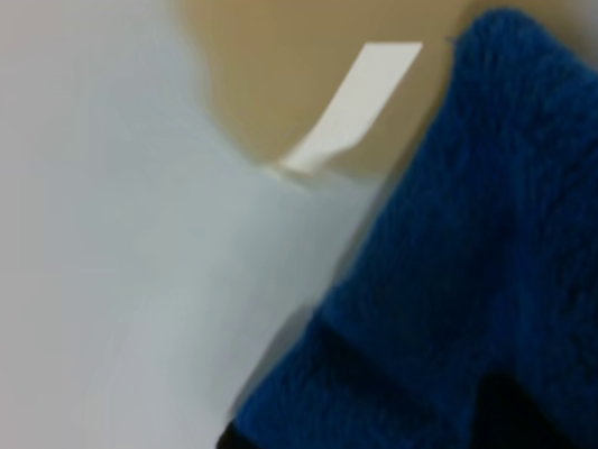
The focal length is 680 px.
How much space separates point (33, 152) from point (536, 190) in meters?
0.095

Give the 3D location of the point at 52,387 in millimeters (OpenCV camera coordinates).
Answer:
(-55, 37, 152)

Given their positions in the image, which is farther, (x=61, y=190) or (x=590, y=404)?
(x=61, y=190)

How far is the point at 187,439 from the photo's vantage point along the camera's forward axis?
0.153 m

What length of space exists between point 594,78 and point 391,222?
0.133 feet

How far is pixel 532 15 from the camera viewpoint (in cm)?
11.9

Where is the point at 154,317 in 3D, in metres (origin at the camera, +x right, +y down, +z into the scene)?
(-0.031, 0.020, 0.144)

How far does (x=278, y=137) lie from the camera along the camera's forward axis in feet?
0.425

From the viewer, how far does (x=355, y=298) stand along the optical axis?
0.427 feet

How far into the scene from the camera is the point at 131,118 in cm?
13.1

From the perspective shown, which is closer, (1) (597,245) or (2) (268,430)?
(1) (597,245)

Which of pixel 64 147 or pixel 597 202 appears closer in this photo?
pixel 597 202

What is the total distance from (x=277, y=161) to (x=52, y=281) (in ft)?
0.182

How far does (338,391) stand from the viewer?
13.0 cm

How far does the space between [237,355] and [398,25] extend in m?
0.074

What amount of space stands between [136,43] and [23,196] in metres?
0.040

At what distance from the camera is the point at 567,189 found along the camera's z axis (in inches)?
4.52

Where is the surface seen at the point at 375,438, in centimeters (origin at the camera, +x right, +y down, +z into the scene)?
(1.4, 4.0, 12.7)

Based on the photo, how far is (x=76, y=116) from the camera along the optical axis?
132mm

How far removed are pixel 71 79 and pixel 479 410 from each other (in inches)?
3.80

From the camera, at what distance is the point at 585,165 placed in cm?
11.4
